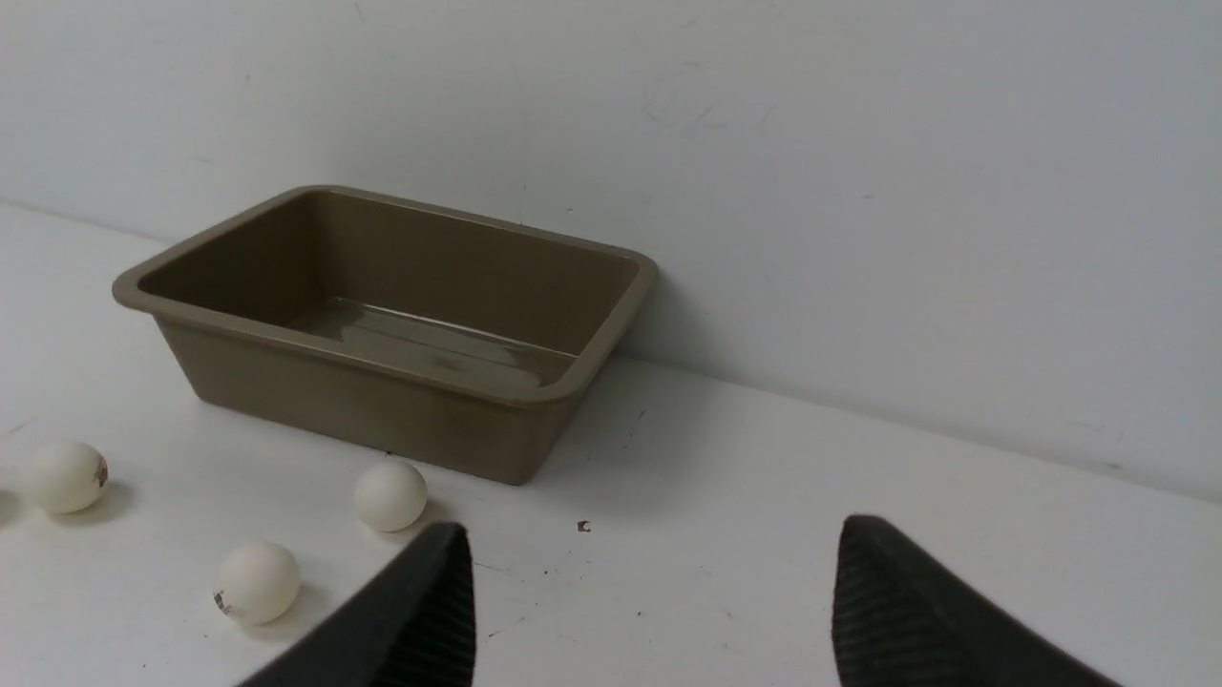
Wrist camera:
Could you tell me the width of the ball at (x=392, y=489)? [m] A rough figure will do. Digits only.
0.04
Could you estimate how far the ball at (x=392, y=489) is from the camera? [m] A rough figure will do. Digits only.
0.50
